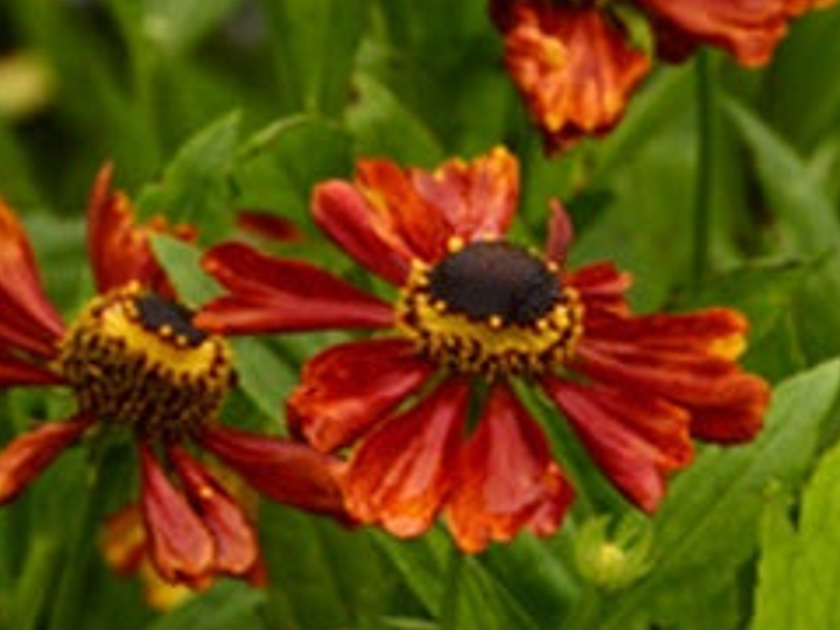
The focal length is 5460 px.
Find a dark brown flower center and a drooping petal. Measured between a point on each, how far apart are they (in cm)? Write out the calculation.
Dark brown flower center: at (145, 365), depth ≈ 53.8 cm
Drooping petal: at (281, 295), depth ≈ 52.5 cm
Offset across the image ≈ 1.5 cm
Depth offset = 53.8 − 52.5 = 1.3 cm
Distance = √(offset across the image² + depth offset²) = √(1.5² + 1.3²) = 2.0 cm
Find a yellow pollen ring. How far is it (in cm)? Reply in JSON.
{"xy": [488, 334], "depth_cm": 51.9}
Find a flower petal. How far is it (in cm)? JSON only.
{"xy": [505, 477], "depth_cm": 50.6}
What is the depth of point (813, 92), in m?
0.713
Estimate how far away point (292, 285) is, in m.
0.528
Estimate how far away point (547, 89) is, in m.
0.550
